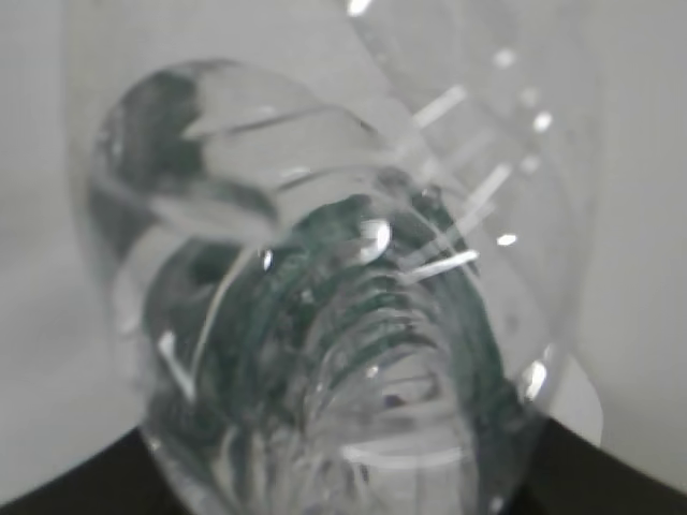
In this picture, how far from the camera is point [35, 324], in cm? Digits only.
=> 21.8
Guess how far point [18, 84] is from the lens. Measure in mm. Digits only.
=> 251
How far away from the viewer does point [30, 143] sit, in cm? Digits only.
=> 24.5
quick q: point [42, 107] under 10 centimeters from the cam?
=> no
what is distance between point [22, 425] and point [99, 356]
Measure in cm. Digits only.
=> 3.9
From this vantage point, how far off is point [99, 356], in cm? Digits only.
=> 23.2
